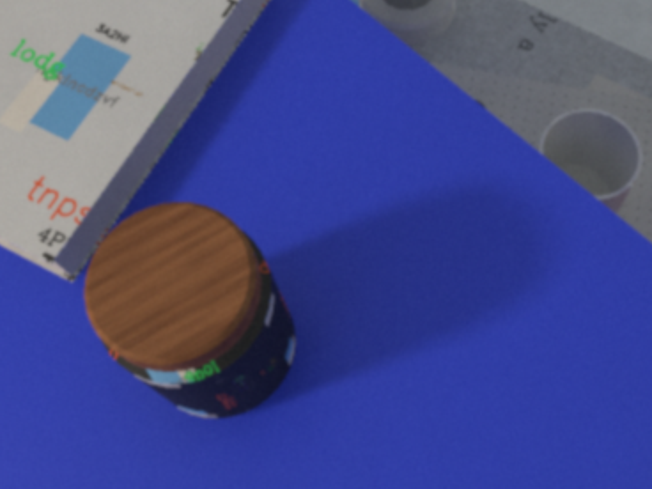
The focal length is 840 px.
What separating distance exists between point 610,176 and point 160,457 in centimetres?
53.7

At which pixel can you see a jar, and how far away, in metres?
(192, 309), 0.303 metres

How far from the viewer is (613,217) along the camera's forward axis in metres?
0.402

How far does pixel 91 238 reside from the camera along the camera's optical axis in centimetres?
41.7

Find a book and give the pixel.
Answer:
(62, 71)

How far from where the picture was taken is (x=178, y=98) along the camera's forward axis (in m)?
0.430

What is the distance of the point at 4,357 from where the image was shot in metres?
0.407

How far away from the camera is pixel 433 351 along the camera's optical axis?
1.270 ft

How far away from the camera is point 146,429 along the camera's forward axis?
1.273 feet

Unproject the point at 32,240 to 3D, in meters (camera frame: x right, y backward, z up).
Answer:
(-0.133, -0.398, 0.003)

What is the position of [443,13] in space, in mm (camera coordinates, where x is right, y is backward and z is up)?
(120, -838, 235)

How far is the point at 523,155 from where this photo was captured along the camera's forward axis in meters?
0.419

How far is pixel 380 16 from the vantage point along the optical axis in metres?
0.841
